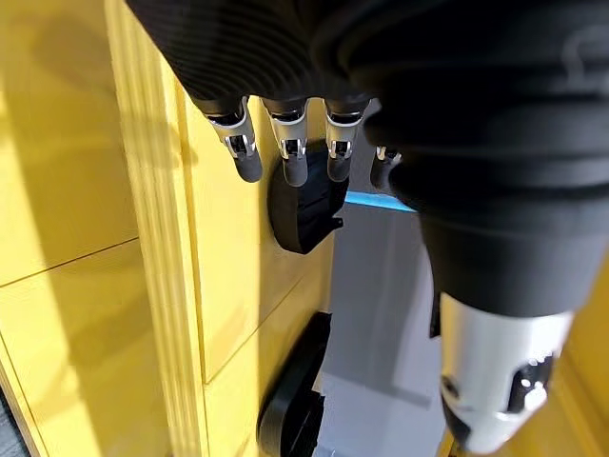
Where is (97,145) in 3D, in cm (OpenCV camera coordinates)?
(-35.7, -16.8, 49.9)

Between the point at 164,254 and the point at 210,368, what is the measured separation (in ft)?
0.431

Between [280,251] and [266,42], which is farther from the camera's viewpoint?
[280,251]

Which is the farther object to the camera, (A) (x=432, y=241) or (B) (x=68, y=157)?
(B) (x=68, y=157)

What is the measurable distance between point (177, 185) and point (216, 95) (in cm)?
12.3

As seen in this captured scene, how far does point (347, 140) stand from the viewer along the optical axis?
0.161m

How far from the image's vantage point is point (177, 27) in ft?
0.232

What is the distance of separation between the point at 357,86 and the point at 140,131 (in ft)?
0.616

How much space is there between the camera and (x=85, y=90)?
46.5cm

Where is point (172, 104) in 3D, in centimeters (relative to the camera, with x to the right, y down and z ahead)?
(-8.6, -8.7, 18.5)

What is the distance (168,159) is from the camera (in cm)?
19.7

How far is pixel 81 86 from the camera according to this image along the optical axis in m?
0.460

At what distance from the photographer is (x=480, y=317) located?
0.199ft

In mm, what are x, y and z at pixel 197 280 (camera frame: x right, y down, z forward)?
(-94, 29, 246)

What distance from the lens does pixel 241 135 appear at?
5.44 inches

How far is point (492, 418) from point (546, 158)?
0.058 metres

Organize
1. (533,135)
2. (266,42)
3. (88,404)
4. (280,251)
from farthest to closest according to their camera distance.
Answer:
(88,404)
(280,251)
(266,42)
(533,135)

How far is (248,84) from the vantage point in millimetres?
88

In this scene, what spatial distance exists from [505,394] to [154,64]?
0.223 metres

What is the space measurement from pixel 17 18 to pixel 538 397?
613 millimetres

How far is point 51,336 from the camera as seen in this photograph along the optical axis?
0.494 metres

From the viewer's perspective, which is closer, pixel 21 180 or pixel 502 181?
pixel 502 181

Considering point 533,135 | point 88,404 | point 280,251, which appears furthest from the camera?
point 88,404
